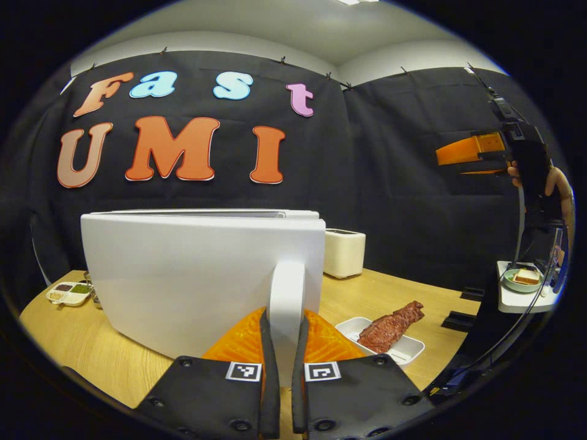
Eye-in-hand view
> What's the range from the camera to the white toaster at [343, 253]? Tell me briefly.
From the viewpoint of this photo, the white toaster at [343, 253] is 57.5 cm away.
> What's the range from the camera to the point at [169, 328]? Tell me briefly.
From the viewpoint of this photo, the point at [169, 328] is 13.7 cm away.
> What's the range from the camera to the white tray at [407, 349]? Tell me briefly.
From the viewpoint of this photo, the white tray at [407, 349] is 20.9 cm away.
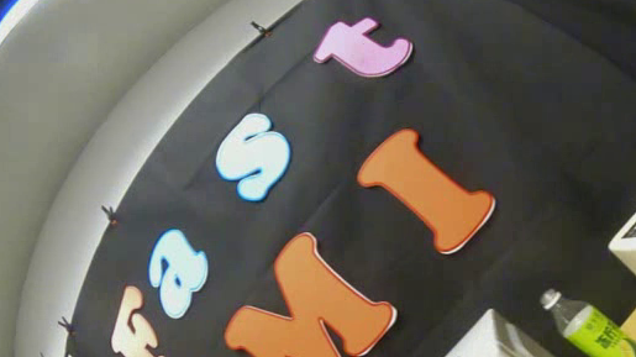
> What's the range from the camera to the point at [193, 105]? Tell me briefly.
From the viewpoint of this photo, the point at [193, 105] is 122.8 cm away.
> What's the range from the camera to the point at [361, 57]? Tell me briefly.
From the viewpoint of this photo, the point at [361, 57] is 101.3 cm away.
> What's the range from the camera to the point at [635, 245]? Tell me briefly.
From the viewpoint of this photo, the point at [635, 245] is 36.5 cm away.
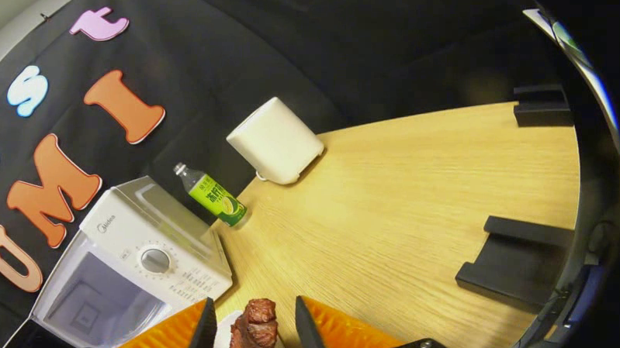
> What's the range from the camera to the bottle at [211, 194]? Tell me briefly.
From the viewpoint of this photo, the bottle at [211, 194] is 47.8 cm away.
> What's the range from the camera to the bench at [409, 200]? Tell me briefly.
From the viewpoint of this photo, the bench at [409, 200] is 25.9 cm away.
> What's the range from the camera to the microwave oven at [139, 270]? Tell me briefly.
From the viewpoint of this photo, the microwave oven at [139, 270] is 24.6 cm away.
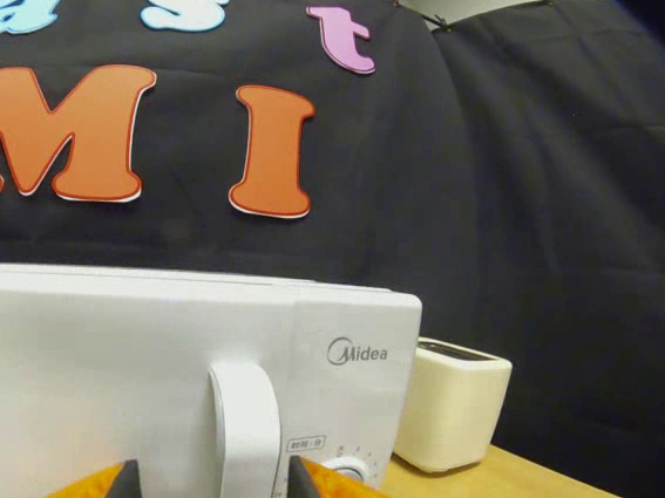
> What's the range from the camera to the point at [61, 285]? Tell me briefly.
From the viewpoint of this photo, the point at [61, 285] is 9.1 cm away.
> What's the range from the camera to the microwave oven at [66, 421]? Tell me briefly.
From the viewpoint of this photo, the microwave oven at [66, 421] is 8.4 cm away.
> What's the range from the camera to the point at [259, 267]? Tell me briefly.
From the viewpoint of this photo, the point at [259, 267] is 65.0 cm away.
